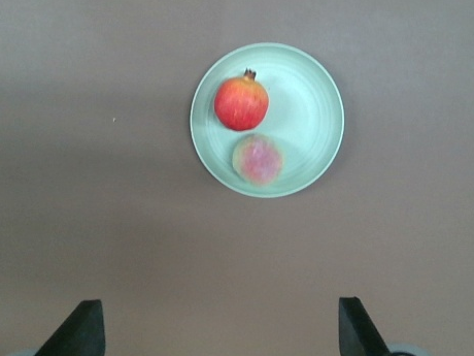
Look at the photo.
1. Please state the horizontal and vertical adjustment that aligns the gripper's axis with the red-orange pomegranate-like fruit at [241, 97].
You'd move 0.6 centimeters right and 10.0 centimeters up.
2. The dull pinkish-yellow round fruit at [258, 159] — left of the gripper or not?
Nope.
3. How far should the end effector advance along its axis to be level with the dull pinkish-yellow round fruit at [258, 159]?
40.5 centimeters more.
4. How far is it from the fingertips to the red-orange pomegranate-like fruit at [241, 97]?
approx 40.2 centimeters
